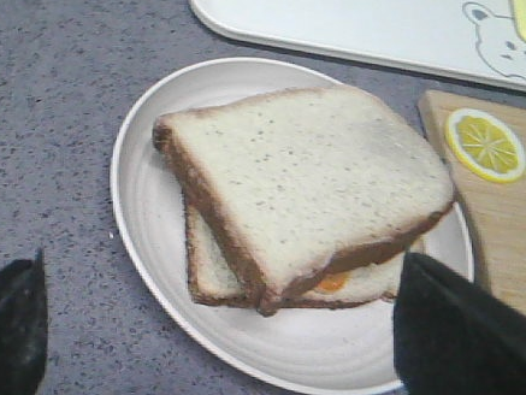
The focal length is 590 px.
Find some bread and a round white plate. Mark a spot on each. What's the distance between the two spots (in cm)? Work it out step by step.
Bread: pixel (312, 183), depth ≈ 28.4 cm
Round white plate: pixel (318, 352), depth ≈ 28.5 cm
Gap across the image ≈ 8.1 cm
Depth gap = 28.5 − 28.4 = 0.1 cm
Distance = √(gap across the image² + depth gap²) = √(8.1² + 0.1²) = 8.1 cm
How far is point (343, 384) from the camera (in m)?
0.26
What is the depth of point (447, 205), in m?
0.30
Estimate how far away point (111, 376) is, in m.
0.25
